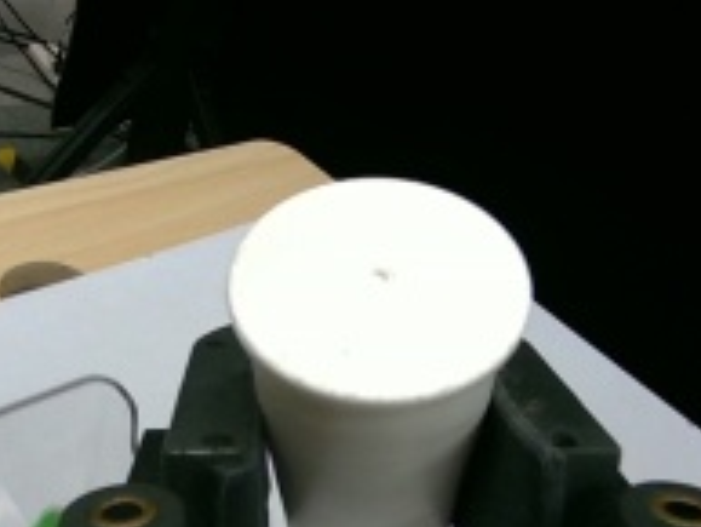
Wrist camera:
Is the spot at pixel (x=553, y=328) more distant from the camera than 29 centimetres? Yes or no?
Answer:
Yes
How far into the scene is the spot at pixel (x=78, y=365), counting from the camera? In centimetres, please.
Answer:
About 33.6 centimetres
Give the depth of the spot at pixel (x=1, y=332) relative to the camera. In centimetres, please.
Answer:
About 33.6 centimetres
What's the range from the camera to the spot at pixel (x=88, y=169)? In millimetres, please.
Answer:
About 1506 millimetres
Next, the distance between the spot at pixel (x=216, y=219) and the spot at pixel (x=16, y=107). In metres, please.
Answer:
About 1.448 metres
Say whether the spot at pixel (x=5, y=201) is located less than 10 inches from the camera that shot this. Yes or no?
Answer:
No
